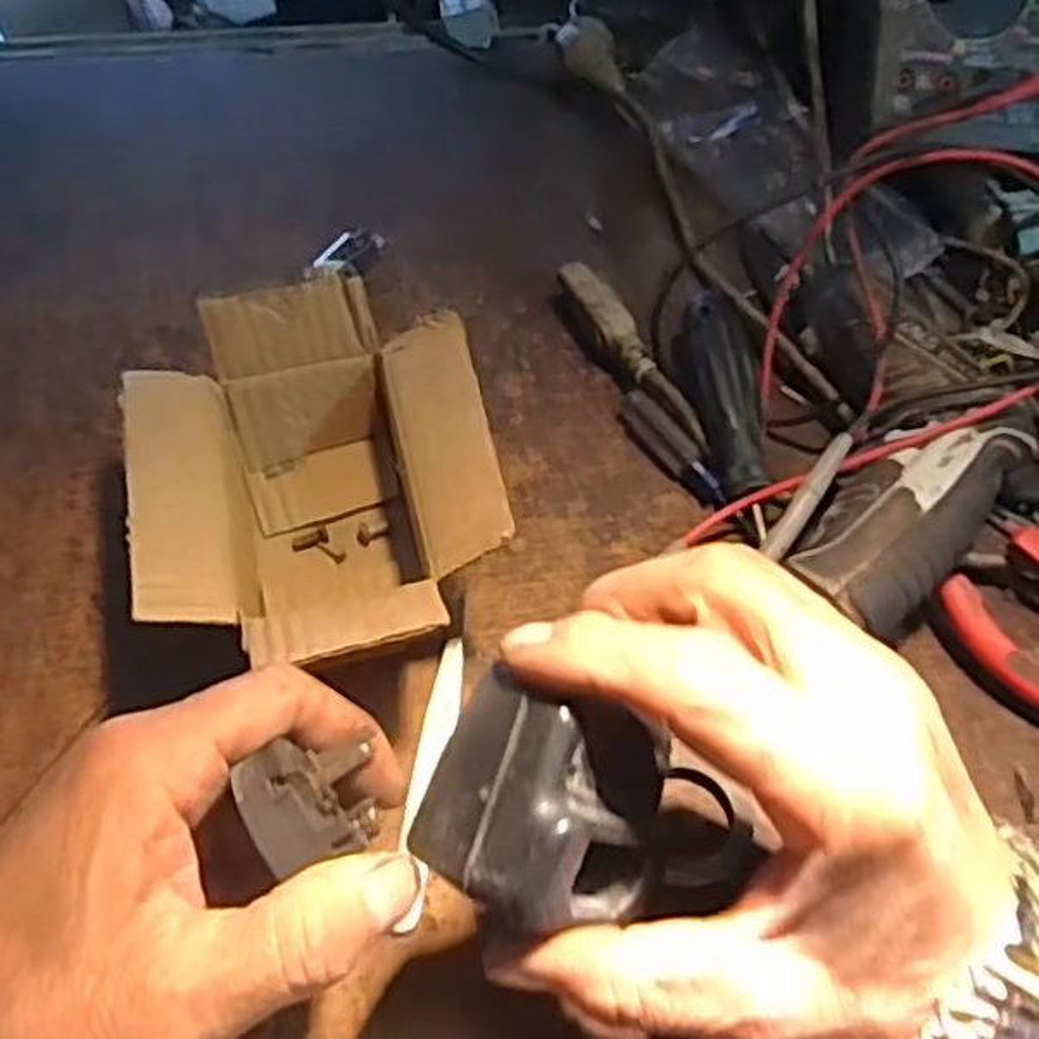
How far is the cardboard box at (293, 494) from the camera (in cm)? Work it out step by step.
Edge pixels: (123, 464), (500, 467)
Real size ≈ 13.4 cm
Apparent size = sqrt((500 - 123)^2 + (467 - 464)^2) = 377 px
Focal length ≈ 1050 px
Depth = focal length * real size / apparent size = 1050 * 13.4 / 377 = 37.3 cm
